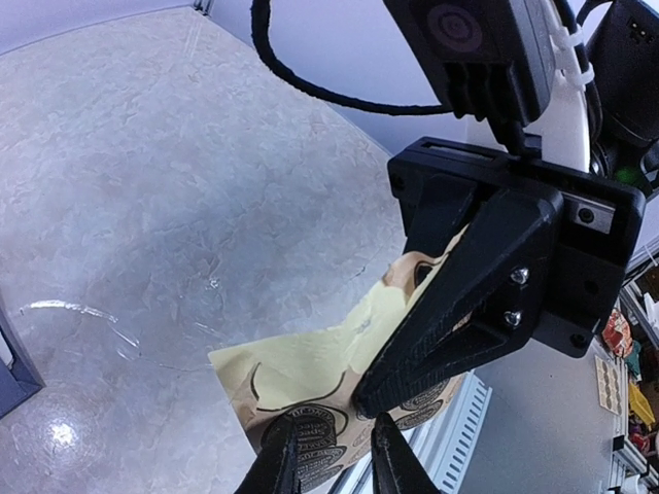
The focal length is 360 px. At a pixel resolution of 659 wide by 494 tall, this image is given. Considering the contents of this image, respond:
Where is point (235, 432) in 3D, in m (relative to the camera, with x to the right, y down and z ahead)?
(-0.079, 0.152, 0.266)

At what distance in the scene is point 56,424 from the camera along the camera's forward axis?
19.9cm

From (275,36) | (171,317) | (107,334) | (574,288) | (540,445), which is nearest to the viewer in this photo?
(574,288)

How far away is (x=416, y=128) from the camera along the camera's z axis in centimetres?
60.5

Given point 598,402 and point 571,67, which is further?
point 598,402

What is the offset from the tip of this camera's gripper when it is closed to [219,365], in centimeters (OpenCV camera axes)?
(-2.4, -2.7, -2.5)

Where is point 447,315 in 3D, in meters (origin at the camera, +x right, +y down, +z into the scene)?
(0.031, 0.018, 0.093)

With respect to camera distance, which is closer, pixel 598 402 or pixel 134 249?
pixel 134 249

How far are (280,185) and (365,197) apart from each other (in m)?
0.13

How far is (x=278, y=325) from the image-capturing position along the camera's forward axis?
13.41 inches

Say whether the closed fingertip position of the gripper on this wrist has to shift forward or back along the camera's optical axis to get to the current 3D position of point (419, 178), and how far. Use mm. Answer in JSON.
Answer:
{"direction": "forward", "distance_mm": 39}

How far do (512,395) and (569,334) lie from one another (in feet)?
1.28

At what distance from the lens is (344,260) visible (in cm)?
42.4

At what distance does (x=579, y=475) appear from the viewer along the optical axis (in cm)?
40.2

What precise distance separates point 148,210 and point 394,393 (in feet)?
1.07

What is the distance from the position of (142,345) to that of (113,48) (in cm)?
46.8

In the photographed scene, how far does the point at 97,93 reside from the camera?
0.38 m

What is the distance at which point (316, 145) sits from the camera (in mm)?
521

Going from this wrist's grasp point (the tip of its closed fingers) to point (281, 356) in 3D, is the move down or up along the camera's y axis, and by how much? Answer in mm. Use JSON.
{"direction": "up", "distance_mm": 26}

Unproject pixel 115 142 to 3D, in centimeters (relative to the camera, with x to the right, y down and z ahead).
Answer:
(-25.0, -12.2, 36.0)

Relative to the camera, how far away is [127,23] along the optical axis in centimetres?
49.2

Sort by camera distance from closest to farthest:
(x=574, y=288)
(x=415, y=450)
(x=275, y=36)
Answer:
(x=574, y=288)
(x=415, y=450)
(x=275, y=36)

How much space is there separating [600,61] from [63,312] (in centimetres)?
39.5

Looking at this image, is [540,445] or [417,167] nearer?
[417,167]

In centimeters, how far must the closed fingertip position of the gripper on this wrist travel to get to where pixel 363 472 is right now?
25.4

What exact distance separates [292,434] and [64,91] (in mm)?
507

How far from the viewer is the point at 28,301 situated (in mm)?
233
